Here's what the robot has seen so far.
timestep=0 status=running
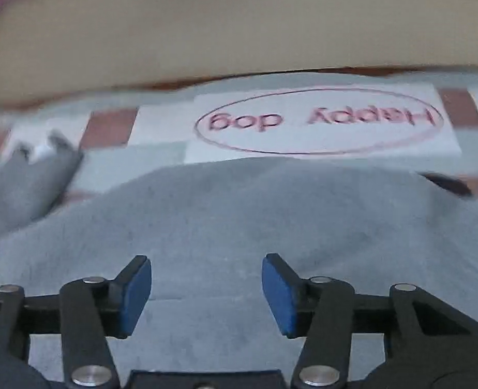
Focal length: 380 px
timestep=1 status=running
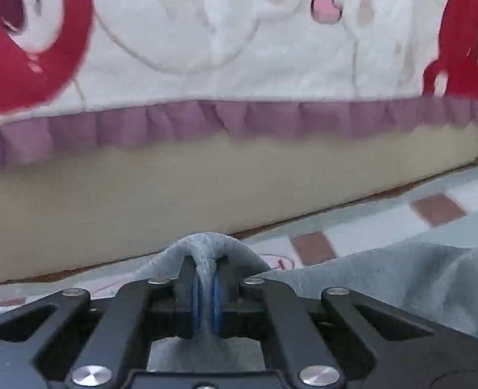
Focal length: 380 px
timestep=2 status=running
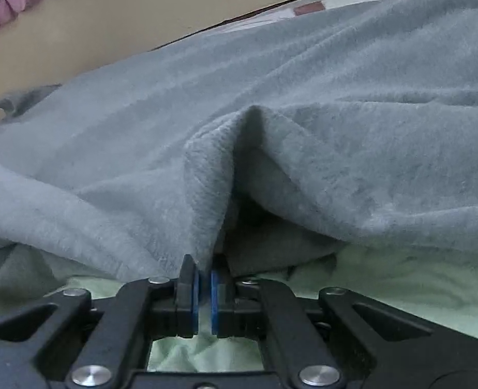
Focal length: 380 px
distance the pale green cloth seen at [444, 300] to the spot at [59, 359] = 0.138 m
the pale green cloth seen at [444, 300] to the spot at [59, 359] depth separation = 0.071 m
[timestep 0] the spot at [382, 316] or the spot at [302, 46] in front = the spot at [382, 316]
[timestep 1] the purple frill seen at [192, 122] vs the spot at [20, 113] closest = the spot at [20, 113]
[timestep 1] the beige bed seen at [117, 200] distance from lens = 0.446 m
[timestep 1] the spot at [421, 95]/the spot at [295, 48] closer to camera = the spot at [295, 48]
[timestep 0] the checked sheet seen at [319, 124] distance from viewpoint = 0.381 m
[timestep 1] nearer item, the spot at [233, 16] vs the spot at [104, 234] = the spot at [233, 16]
